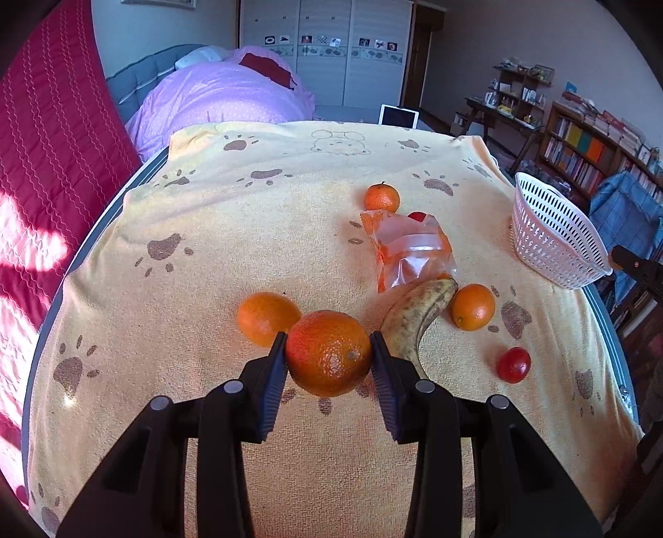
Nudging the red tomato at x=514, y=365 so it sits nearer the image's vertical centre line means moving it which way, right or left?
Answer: Left.
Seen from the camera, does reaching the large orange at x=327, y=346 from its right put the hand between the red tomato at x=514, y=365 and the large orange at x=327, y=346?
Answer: Yes.
